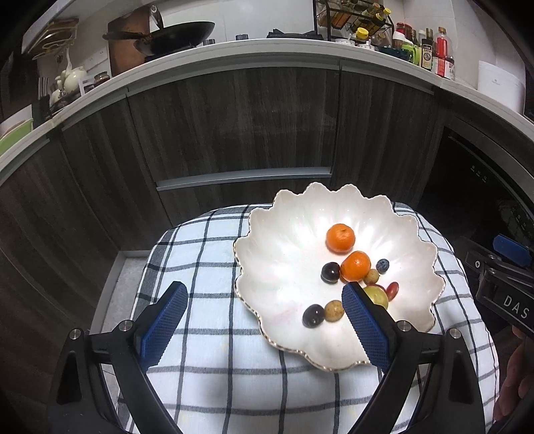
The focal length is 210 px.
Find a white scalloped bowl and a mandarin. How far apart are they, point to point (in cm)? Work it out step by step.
White scalloped bowl: pixel (282, 255), depth ≈ 30.2 cm
Mandarin: pixel (340, 235), depth ≈ 28.6 cm
Gap across the image ≈ 8.8 cm
Depth gap = 30.2 - 28.6 = 1.6 cm
Straight-line distance = sqrt(gap across the image^2 + depth gap^2) = sqrt(8.8^2 + 1.6^2) = 8.9 cm
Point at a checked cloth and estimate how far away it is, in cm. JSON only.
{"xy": [219, 379], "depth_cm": 18.5}
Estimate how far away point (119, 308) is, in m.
0.712
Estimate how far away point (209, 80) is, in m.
0.403
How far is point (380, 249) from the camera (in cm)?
29.6
